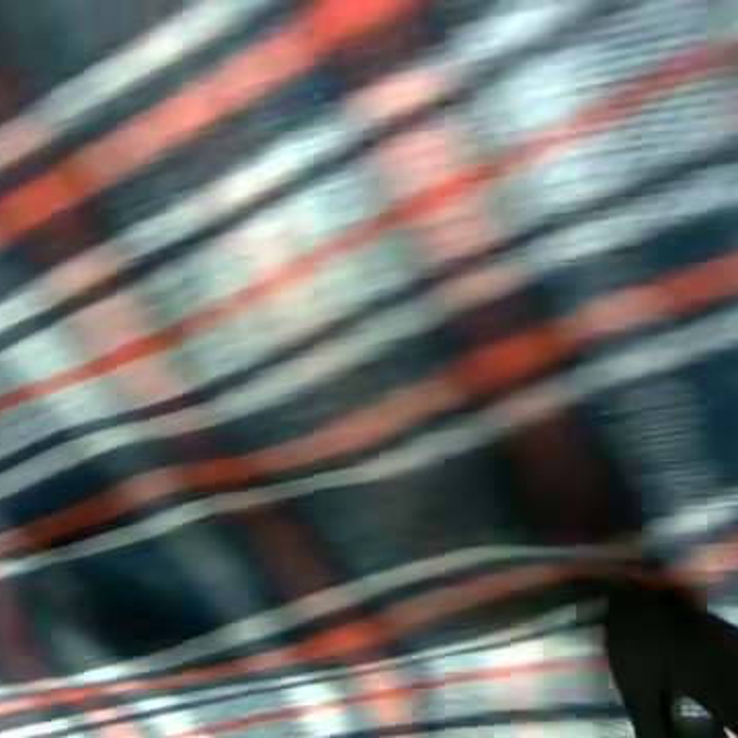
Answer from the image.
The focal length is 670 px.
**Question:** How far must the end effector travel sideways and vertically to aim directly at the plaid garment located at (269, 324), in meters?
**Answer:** Move 0.004 m to the left and 0.043 m up to align with the plaid garment located at (269, 324).

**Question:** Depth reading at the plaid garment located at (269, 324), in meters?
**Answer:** Roughly 0.079 m from the viewpoint.

